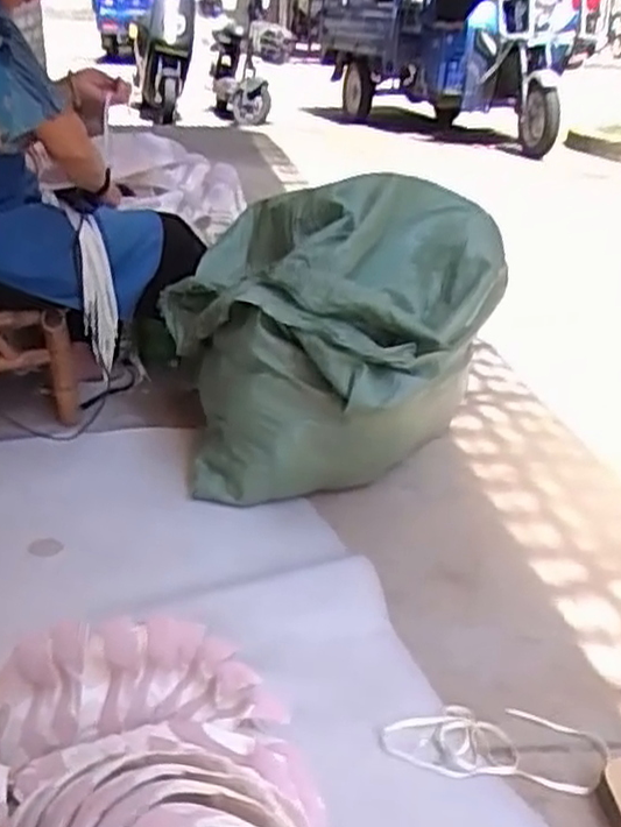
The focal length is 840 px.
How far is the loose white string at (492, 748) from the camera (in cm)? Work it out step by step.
Edge pixels: (382, 727), (606, 762)
Physical span ≈ 27.1 cm
Span in pixels = √((606 - 382)² + (762 - 727)²) = 227 px
Depth = focal length × physical span / span in pixels = 840 × 27.1 / 227 = 100.3 cm
